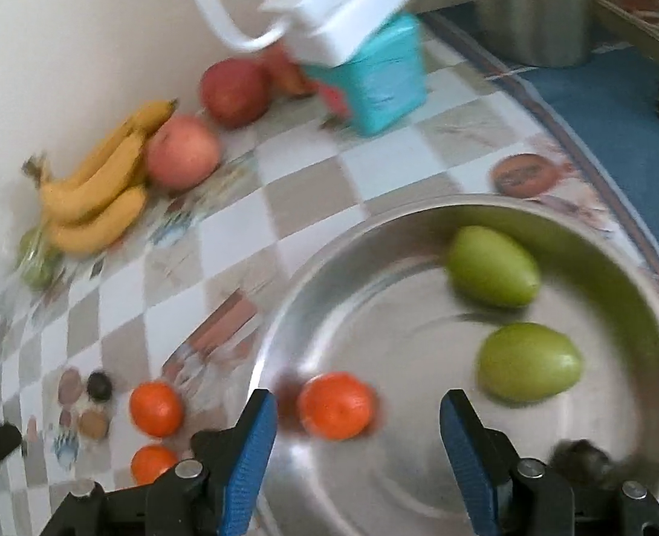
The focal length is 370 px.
Operator: How much distance separates the camera from point [393, 141]?
Robot: 11.1 in
Operator: How much distance separates the camera from point [516, 312]?
Robot: 7.5 in
Operator: How much distance separates the camera from point [589, 90]?
Robot: 9.6 in
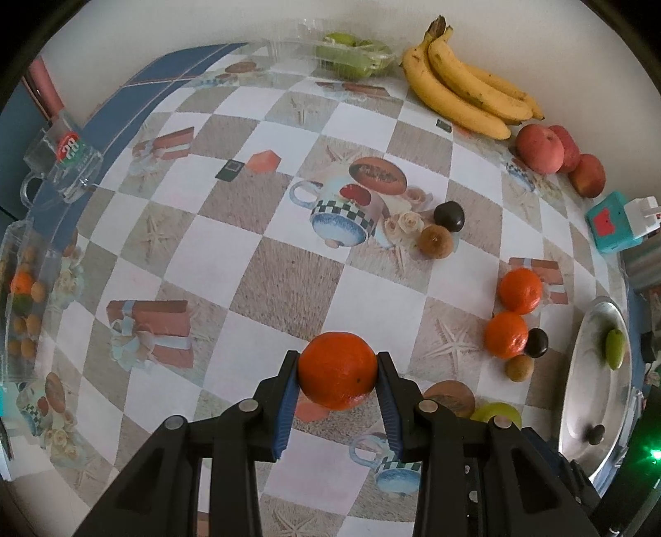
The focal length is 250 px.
Operator: How much distance separates the camera from point [462, 169]?
Robot: 8.7 in
Operator: How much distance separates the camera from point [370, 92]?
Robot: 9.6 in
Operator: How much distance separates the camera from point [274, 252]?
Robot: 7.3 in
